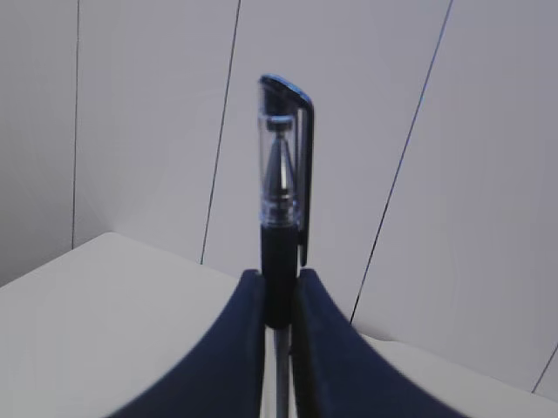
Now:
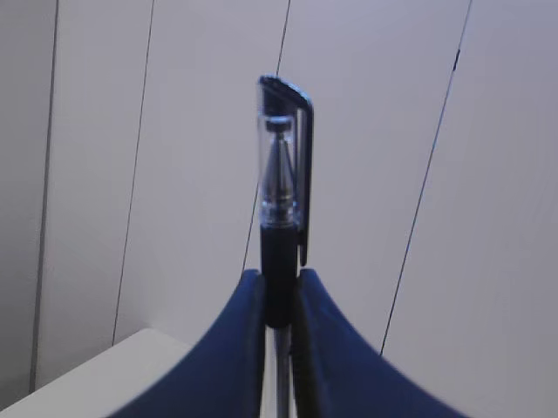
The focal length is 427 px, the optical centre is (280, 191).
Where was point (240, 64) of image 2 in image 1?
out of view
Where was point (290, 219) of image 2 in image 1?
moved
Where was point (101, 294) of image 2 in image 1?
[53, 196]
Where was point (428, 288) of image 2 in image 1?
[435, 180]
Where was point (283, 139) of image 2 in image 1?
moved
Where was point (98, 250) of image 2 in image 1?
[44, 144]
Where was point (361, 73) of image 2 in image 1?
out of view
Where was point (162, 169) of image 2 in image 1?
[113, 40]
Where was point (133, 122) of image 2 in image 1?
out of view
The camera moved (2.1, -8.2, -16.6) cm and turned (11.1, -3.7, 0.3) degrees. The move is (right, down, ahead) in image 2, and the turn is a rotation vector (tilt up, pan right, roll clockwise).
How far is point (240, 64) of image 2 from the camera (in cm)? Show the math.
In image 1: out of view, so can't triangulate
Depth by eye ≈ 105.7 cm
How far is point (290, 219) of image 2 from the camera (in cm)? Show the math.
In image 1: it moved, so can't triangulate
Depth by eye ≈ 10.6 cm
